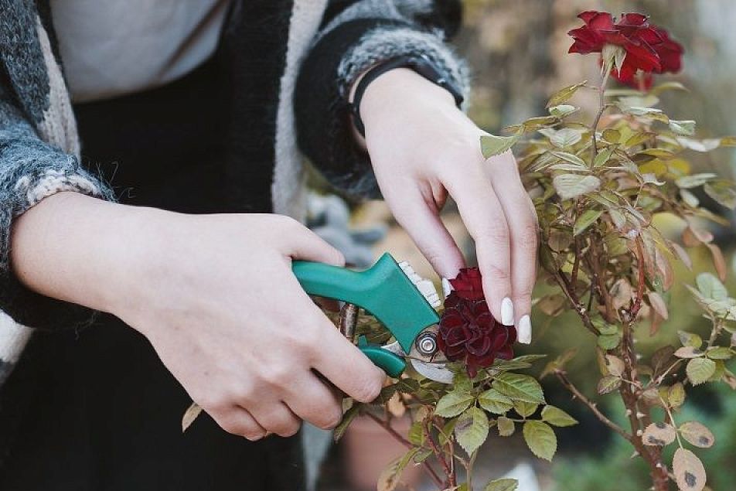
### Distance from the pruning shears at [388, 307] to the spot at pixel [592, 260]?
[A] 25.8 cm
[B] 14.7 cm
B

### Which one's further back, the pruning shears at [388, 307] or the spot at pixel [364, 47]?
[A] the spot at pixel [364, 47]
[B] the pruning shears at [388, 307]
A

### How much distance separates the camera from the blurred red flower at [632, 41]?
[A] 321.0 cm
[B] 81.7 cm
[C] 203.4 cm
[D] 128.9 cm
B

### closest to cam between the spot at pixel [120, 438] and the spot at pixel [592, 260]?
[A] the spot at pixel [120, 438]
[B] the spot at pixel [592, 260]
B

